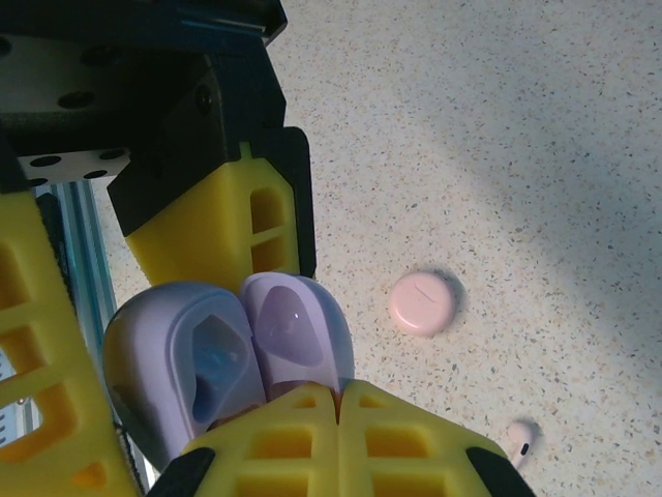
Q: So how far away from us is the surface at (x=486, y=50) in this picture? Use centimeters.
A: 38.6 cm.
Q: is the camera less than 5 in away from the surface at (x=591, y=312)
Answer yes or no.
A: No.
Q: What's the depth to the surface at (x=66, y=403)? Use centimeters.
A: 6.3 cm.
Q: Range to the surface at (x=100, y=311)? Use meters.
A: 0.406 m.
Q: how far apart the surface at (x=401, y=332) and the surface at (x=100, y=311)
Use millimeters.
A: 302 mm.
